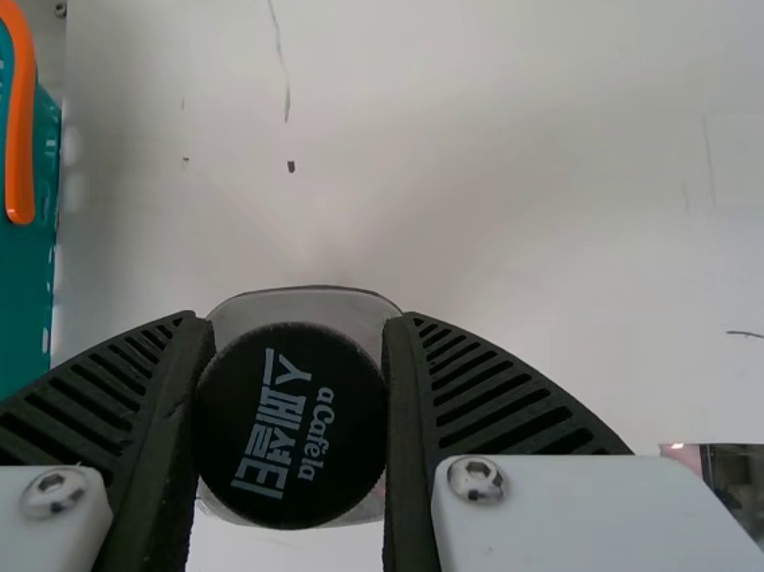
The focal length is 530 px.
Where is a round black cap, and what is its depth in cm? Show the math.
Pixel: (290, 402)
Edges: (289, 322), (289, 528)
Size in pixels = 528 - 322 = 206 px
Actual size ≈ 3.9 cm
Depth = focal length × actual size / size in pixels = 530 × 3.9 / 206 = 10.0 cm
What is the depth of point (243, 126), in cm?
29.3
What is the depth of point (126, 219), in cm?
28.7
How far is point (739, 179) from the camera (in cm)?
28.6
